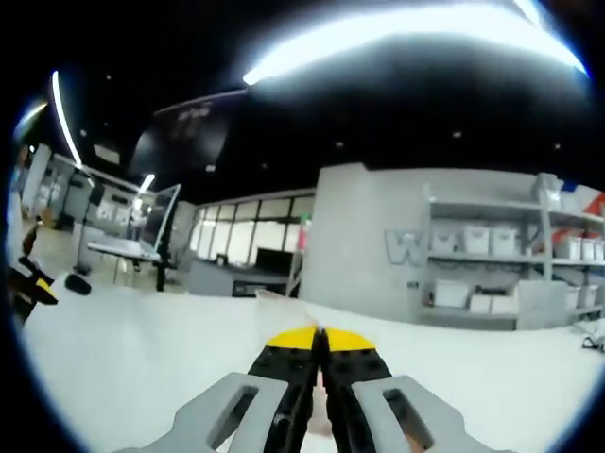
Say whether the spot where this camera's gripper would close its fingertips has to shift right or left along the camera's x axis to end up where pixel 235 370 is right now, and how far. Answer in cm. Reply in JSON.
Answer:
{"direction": "left", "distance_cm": 14.8}

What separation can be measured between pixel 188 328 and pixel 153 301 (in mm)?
211

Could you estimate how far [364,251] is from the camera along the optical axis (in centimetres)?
266.8

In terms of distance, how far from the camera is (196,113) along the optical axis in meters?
0.58

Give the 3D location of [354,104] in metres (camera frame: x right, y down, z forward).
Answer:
(0.493, -1.613, 2.054)

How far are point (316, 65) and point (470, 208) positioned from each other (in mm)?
2258

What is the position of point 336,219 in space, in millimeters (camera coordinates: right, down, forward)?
(313, -231, 2947)

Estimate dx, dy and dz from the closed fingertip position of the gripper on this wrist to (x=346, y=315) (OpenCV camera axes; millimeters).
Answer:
(139, 330, 769)

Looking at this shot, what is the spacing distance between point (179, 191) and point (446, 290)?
233.3 centimetres

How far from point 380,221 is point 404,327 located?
2069 millimetres

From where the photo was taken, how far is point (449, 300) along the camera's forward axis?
1.71 meters

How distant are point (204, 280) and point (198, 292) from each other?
8.00 inches

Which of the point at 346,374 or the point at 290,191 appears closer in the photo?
the point at 346,374

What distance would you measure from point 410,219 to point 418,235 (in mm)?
242

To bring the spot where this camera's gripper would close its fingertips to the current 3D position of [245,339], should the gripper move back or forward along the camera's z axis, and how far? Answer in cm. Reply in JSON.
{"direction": "forward", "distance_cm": 29.5}

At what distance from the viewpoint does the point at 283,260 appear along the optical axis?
351.6cm

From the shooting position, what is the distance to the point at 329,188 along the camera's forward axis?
3.10m

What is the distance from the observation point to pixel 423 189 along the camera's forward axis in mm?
2458

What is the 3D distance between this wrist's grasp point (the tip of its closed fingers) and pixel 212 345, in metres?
0.35

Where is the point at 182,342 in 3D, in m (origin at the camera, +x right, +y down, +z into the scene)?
(-0.268, 0.218, 0.299)

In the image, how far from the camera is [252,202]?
486.9 centimetres

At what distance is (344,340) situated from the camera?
0.10 meters

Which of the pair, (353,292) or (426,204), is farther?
(353,292)

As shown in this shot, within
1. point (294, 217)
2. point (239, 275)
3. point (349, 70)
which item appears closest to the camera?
point (349, 70)

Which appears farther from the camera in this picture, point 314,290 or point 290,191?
point 290,191

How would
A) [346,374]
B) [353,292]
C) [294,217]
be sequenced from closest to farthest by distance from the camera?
[346,374] → [353,292] → [294,217]

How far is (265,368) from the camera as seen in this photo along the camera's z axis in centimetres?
6.3
